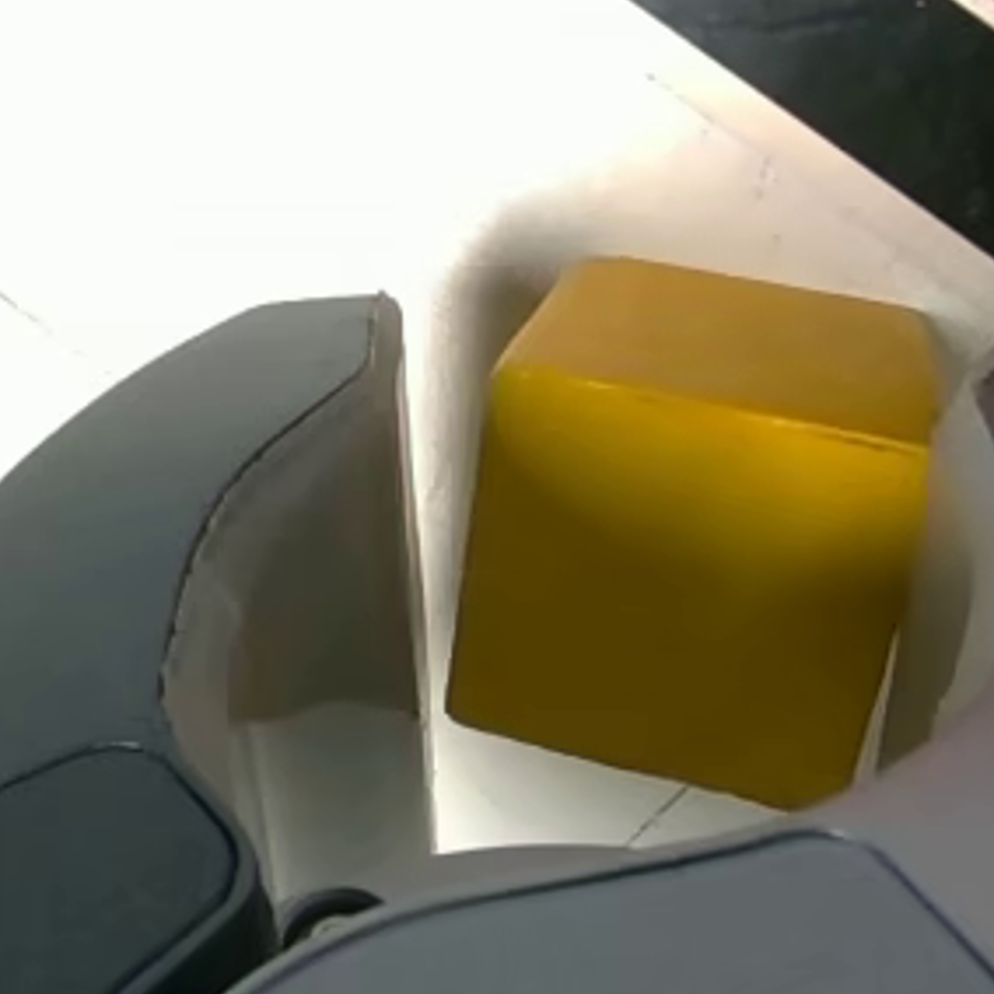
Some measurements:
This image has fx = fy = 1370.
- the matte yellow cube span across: 3.8cm
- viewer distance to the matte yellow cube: 11.8cm
